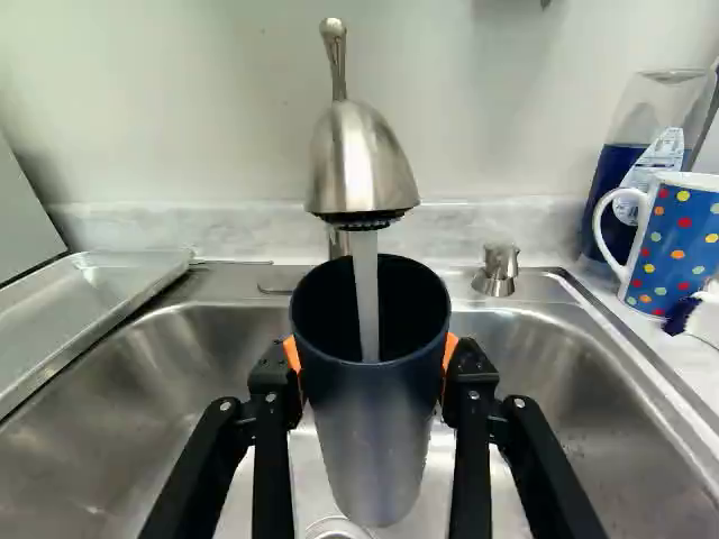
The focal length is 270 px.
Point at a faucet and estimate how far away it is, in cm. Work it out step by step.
Location: (495, 277)
Opposite edges: (491, 296), (502, 244)
Apparent span = sqrt((502 - 491)^2 + (296 - 244)^2) = 53 px
True span: about 6.6 cm
Distance from the camera = focal length * true span / apparent span = 270 * 6.6 / 53 = 33.6 cm
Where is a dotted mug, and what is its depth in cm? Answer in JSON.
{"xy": [675, 247], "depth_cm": 25.7}
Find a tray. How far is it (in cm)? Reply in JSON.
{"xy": [65, 305], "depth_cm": 36.5}
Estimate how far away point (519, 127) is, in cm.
35.7
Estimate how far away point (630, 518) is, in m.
0.201
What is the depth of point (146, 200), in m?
0.446
